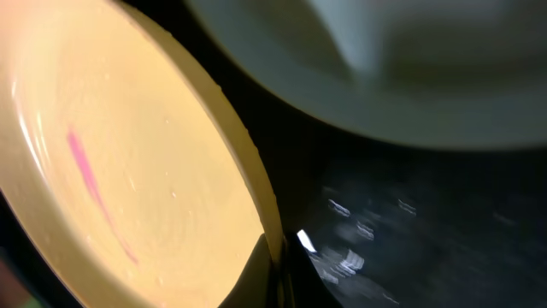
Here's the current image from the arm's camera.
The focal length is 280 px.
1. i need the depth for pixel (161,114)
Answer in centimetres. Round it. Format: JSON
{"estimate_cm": 11}
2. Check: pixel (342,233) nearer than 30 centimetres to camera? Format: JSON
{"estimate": true}
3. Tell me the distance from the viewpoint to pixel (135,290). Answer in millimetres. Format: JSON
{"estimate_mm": 155}
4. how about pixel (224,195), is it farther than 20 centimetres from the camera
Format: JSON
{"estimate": false}
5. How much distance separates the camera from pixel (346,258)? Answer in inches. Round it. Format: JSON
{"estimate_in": 5}
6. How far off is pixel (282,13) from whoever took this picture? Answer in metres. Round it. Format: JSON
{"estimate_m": 0.11}
